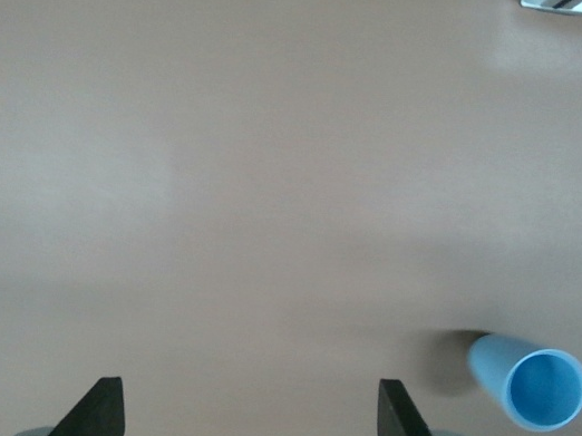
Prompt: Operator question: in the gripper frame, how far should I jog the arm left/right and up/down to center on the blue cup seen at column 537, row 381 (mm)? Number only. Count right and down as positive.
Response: [291, 116]

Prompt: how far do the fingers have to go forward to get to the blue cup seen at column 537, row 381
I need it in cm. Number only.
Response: 29.0

